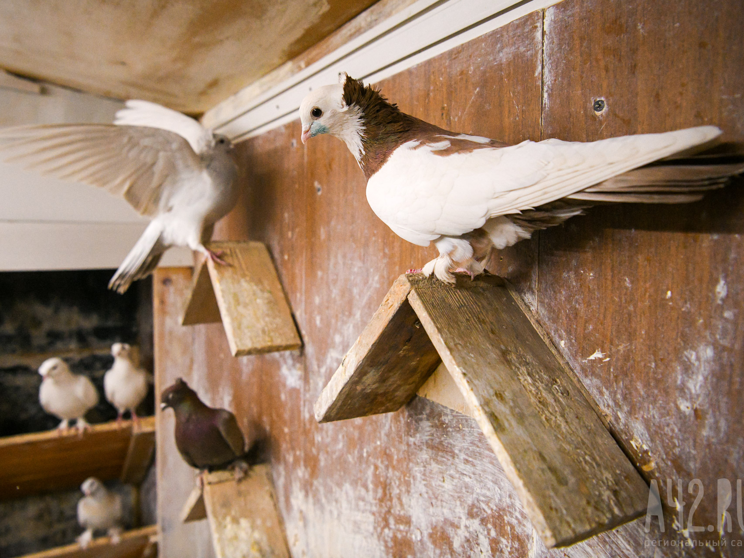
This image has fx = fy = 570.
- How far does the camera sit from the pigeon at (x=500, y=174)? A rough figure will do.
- roughly 39 centimetres
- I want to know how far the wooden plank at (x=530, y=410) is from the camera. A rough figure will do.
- roughly 41 centimetres
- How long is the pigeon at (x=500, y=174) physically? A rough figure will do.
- roughly 32 centimetres
